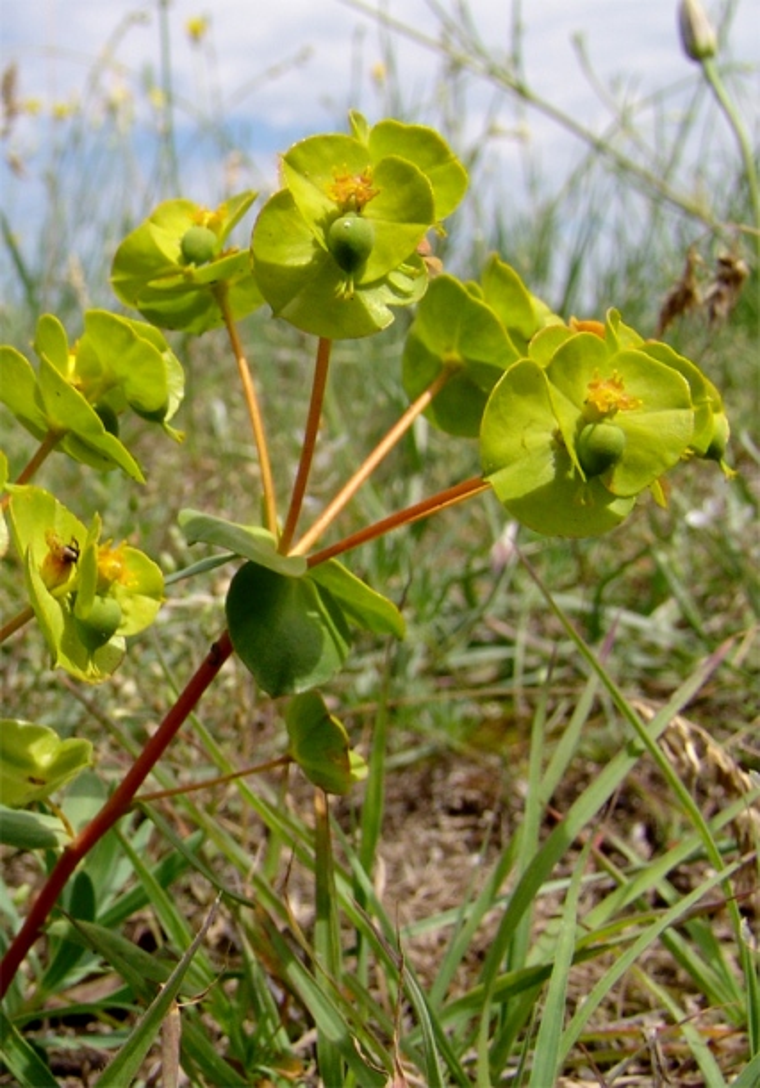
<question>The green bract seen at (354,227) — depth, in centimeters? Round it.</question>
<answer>Approx. 17 centimeters.</answer>
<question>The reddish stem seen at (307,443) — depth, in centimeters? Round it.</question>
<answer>Approx. 18 centimeters.</answer>
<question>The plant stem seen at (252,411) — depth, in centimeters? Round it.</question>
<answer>Approx. 19 centimeters.</answer>
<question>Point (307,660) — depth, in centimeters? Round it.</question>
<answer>Approx. 18 centimeters.</answer>
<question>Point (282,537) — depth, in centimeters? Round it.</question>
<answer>Approx. 18 centimeters.</answer>
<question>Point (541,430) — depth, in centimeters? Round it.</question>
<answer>Approx. 18 centimeters.</answer>
